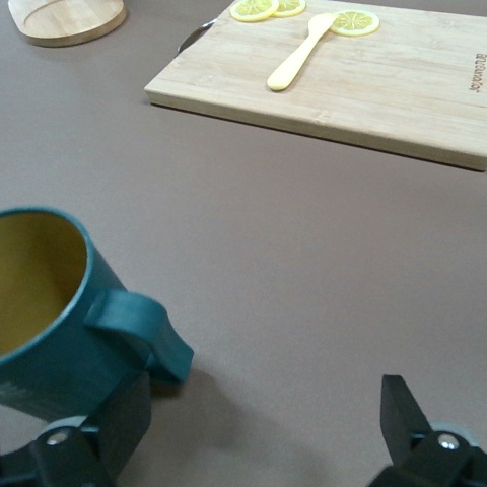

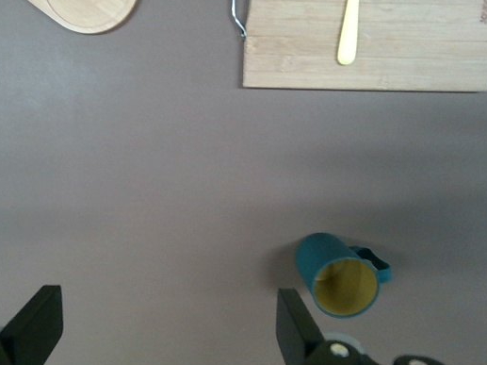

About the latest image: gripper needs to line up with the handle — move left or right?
Right
